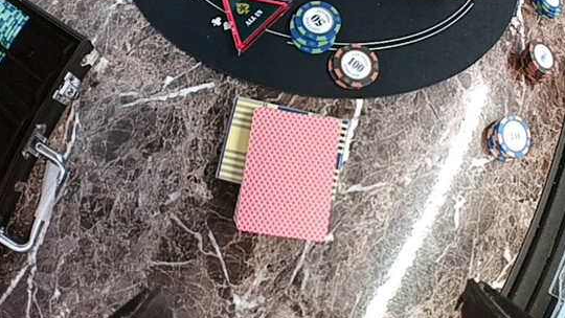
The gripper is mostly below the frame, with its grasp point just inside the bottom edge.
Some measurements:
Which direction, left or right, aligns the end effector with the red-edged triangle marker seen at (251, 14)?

Left

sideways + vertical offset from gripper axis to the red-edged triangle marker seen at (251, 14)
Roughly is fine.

Left: 2 inches, up: 2 inches

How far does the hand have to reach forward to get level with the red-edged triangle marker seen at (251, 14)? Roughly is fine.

Approximately 10 inches

